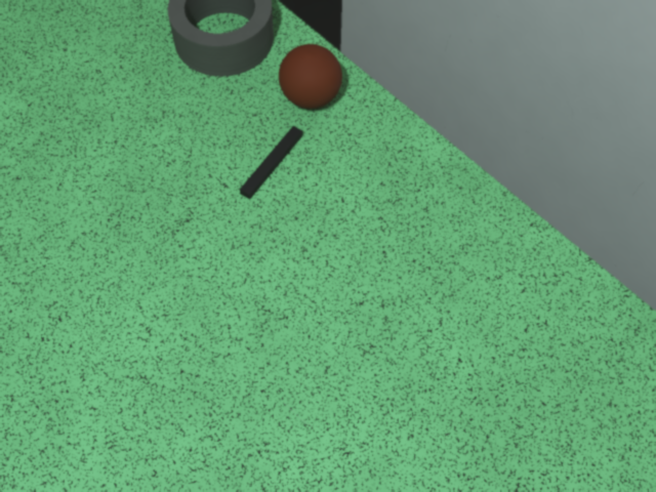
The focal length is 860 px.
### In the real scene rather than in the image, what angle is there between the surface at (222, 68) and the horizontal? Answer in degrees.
90

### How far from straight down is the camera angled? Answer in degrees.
29

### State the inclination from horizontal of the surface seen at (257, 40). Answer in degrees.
89

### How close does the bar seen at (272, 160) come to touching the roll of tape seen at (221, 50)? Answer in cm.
9.5

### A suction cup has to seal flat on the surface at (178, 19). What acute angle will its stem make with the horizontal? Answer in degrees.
89

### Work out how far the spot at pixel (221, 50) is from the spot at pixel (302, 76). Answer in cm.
10.0

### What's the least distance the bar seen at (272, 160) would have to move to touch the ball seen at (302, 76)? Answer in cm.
2.1

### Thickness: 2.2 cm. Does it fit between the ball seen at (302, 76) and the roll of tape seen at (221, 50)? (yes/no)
Yes.

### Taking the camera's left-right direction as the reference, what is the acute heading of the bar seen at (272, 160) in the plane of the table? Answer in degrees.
57

